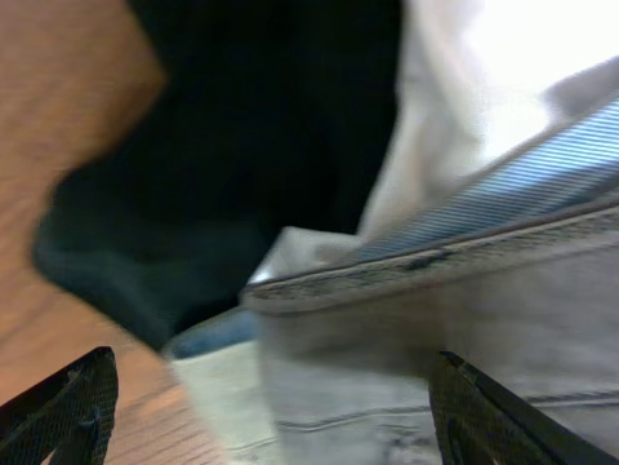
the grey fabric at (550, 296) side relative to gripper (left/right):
right
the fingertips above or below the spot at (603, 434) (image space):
above
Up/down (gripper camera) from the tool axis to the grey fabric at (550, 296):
up
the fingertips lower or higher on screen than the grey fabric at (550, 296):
lower
